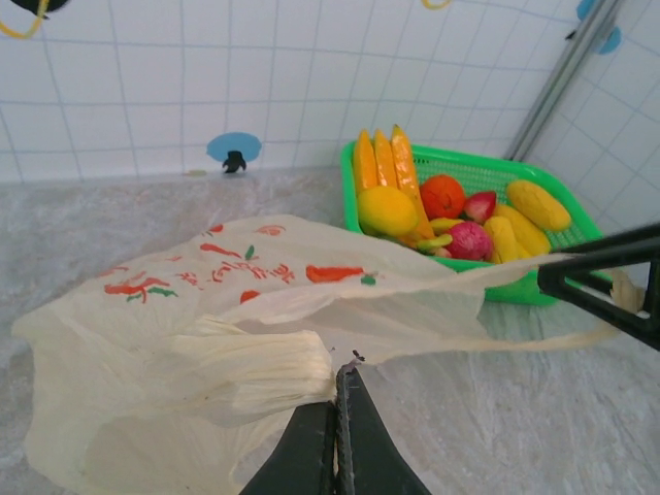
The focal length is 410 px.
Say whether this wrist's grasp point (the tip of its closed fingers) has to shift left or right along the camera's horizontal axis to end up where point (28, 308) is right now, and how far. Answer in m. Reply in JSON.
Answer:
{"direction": "left", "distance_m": 0.325}

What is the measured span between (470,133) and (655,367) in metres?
0.523

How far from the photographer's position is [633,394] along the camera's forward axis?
1.655 ft

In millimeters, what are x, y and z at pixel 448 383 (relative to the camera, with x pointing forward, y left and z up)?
(466, -138, -154)

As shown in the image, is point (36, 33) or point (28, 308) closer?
point (28, 308)

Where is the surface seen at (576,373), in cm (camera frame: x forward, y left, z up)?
(51.1, -31.7, -15.9)

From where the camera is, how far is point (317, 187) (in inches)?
27.01

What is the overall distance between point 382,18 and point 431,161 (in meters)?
0.229

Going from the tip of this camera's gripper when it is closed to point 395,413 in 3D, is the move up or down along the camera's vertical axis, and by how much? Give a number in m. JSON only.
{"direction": "down", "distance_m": 0.141}

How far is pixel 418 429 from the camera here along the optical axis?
420 millimetres

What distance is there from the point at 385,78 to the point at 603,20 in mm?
412

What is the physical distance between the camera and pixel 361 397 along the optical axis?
0.076 meters

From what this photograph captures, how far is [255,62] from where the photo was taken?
58.6cm

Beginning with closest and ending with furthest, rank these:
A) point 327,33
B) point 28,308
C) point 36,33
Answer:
point 28,308 → point 36,33 → point 327,33

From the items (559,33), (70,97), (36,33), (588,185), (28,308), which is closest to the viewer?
(28,308)

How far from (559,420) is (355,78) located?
56.2 cm

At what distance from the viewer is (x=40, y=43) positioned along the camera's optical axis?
48.0cm

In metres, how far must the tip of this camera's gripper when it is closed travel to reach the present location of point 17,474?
0.379

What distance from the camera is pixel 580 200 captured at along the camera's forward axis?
2.652 ft

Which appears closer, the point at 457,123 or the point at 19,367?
the point at 19,367

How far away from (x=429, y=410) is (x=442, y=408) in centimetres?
1.7

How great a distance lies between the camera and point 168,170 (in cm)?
65.9

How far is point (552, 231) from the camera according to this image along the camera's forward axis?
607 millimetres

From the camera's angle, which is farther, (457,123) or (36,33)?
(457,123)

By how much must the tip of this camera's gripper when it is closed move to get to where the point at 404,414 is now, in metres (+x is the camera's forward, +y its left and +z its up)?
(0.334, -0.080, -0.143)

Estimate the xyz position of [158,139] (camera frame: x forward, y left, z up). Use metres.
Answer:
(0.616, 0.261, 0.168)

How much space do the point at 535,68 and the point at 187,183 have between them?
0.686m
